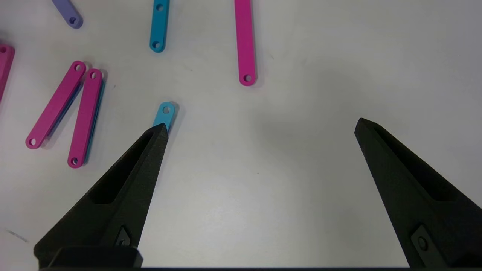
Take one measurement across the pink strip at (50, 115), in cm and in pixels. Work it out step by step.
Actual span ≈ 12.9 cm
Endpoints: (30, 148), (83, 62)
Apparent span = √((83 − 30)² + (148 − 62)²) = 101 px
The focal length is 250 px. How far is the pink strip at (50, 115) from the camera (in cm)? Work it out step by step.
Depth = focal length × actual span ÷ apparent span = 250 × 12.9 ÷ 101 = 31.9 cm
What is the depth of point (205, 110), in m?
0.310
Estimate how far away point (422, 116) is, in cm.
28.8
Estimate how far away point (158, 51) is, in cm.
31.9
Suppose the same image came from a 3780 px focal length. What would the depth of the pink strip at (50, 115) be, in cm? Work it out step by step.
Depth = focal length × actual span ÷ apparent span = 3780 × 12.9 ÷ 101 = 482.8 cm
